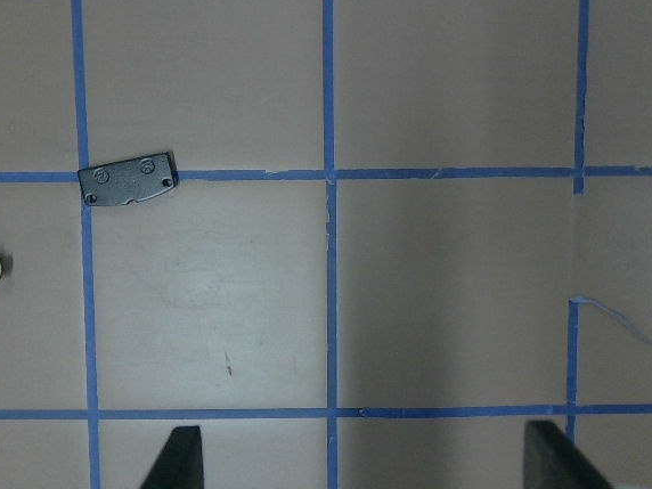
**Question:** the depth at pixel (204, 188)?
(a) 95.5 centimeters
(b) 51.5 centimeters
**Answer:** b

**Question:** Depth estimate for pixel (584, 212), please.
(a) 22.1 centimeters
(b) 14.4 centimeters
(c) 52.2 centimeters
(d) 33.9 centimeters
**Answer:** c

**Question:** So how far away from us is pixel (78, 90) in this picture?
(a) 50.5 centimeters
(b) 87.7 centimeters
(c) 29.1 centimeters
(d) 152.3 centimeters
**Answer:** a

